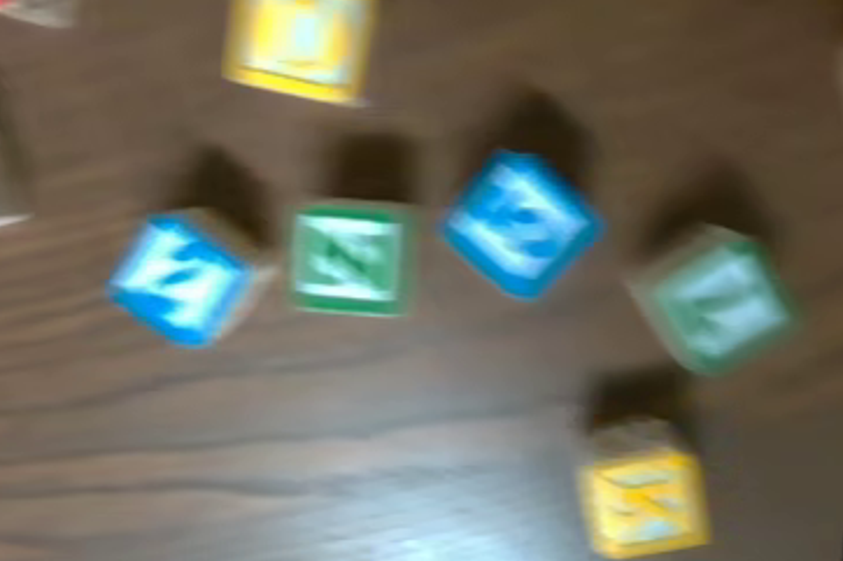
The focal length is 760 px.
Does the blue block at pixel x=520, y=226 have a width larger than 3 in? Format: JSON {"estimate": false}
